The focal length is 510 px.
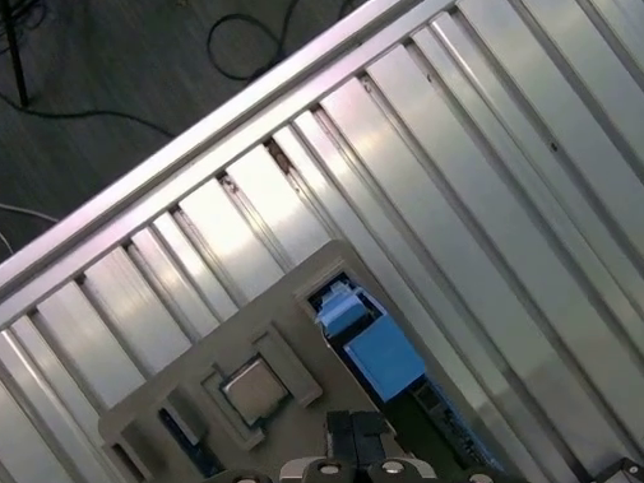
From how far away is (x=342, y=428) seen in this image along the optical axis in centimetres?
15.0

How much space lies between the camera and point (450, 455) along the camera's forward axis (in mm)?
193

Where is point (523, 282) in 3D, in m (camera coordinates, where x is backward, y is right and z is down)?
(-0.352, 0.140, 0.028)

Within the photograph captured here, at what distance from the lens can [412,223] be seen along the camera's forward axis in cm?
35.2

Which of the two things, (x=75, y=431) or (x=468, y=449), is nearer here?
(x=468, y=449)

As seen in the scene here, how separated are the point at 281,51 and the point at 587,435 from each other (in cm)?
106.9

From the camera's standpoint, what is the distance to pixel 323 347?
33.6 centimetres

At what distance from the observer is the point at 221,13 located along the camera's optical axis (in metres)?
1.192

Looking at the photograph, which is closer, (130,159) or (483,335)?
(483,335)

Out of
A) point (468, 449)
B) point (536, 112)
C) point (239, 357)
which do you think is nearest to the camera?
point (468, 449)

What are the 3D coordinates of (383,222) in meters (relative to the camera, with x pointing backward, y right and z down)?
(-0.352, 0.042, -0.013)

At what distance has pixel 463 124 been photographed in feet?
1.172

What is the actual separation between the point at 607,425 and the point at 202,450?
0.278 m

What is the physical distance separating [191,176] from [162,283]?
76mm

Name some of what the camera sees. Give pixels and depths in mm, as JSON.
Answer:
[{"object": "chip", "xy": [250, 391], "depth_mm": 327}, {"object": "disk", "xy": [384, 360], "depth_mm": 189}]

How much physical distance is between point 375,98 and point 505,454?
0.861 feet

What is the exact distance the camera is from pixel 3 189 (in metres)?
1.179

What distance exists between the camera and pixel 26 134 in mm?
1179
